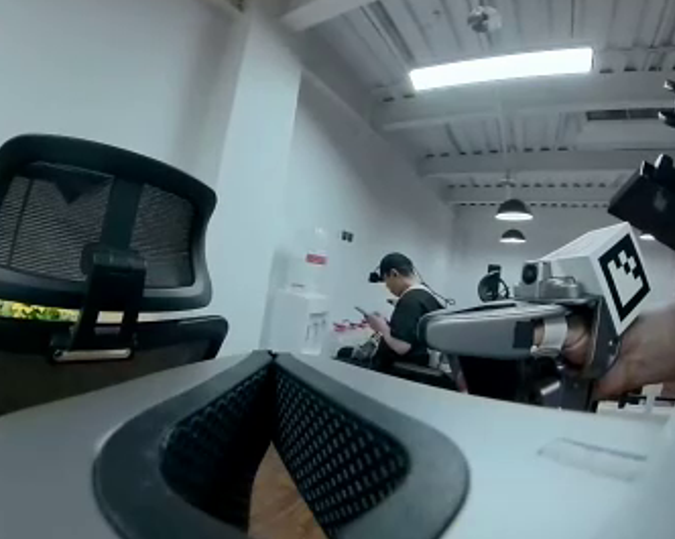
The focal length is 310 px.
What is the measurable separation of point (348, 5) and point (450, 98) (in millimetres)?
1833

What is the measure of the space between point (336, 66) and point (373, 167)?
125.3 centimetres

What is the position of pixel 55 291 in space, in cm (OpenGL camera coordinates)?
(-28.0, -3.6, -23.3)

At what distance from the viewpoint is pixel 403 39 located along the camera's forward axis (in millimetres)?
2123

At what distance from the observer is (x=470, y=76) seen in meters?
1.689

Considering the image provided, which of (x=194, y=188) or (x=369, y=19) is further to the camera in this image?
(x=369, y=19)

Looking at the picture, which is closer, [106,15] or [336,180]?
[106,15]

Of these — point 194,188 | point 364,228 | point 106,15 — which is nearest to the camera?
point 194,188

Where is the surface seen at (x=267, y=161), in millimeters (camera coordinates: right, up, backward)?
(-400, 630, -1680)

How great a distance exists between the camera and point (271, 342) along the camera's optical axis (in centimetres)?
204.1

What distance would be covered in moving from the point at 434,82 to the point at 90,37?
6.716ft

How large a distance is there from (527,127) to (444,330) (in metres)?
4.269

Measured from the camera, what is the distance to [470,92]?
2.774 metres

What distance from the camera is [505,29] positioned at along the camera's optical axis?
1.841 m

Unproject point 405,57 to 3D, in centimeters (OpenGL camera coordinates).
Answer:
(69.4, 184.7, -237.0)

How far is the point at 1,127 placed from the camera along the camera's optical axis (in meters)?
0.662

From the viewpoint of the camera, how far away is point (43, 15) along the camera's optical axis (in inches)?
24.91

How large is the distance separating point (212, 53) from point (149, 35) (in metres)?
0.429

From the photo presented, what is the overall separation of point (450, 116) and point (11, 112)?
3.479 meters

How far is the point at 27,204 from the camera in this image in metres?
0.206

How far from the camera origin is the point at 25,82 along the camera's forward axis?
686mm

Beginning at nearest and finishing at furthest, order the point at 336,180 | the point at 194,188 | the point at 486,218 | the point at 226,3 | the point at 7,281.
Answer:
the point at 7,281 → the point at 194,188 → the point at 226,3 → the point at 336,180 → the point at 486,218

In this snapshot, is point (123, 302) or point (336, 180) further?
point (336, 180)
